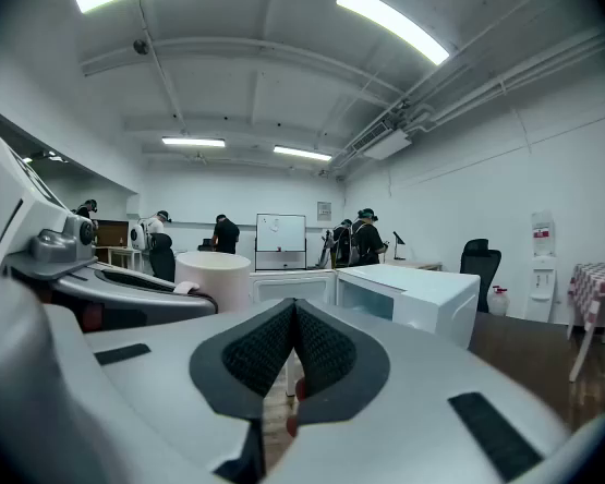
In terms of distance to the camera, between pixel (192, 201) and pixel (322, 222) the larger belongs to pixel (322, 222).
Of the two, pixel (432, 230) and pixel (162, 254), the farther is pixel (432, 230).
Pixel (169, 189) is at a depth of 3.33 m.
